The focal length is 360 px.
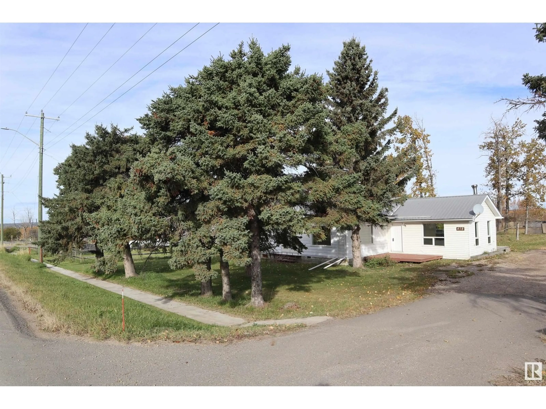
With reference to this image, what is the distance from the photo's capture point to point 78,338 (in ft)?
24.0

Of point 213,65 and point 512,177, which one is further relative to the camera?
point 512,177

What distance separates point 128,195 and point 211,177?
367 centimetres

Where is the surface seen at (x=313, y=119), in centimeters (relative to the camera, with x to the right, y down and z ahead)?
(113, -237, 1017)

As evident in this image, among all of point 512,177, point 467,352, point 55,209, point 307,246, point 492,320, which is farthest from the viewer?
point 512,177

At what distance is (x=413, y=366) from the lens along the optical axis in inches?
214

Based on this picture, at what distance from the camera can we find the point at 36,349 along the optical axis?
6.58 m

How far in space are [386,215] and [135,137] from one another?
13856mm

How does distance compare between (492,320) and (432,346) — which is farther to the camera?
(492,320)

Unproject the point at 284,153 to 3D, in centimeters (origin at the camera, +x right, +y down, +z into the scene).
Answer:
(33, -147, 1052)

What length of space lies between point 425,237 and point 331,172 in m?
9.80

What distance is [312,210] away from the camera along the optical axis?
41.6ft

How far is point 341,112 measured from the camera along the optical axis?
1770 cm

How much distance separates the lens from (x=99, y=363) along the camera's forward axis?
5.79 m

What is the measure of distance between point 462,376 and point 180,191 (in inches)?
337

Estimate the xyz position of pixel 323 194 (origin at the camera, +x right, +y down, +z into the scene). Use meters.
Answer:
(1.53, -0.30, 11.05)

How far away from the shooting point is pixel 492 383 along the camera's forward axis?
4.78 metres

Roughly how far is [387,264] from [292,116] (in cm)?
1243

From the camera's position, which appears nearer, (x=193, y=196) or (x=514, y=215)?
(x=193, y=196)

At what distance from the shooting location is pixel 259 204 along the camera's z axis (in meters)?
10.4

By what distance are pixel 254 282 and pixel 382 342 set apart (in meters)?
5.33

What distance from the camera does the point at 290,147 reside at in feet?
33.3

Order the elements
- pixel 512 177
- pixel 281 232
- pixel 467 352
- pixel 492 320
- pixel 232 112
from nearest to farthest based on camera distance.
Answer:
pixel 467 352
pixel 492 320
pixel 232 112
pixel 281 232
pixel 512 177
